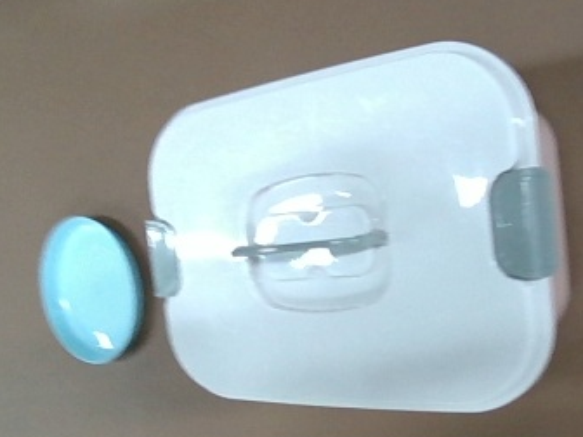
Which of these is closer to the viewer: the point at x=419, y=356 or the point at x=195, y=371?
the point at x=419, y=356
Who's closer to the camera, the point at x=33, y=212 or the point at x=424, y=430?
the point at x=424, y=430
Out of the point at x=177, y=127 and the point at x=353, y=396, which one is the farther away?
the point at x=177, y=127
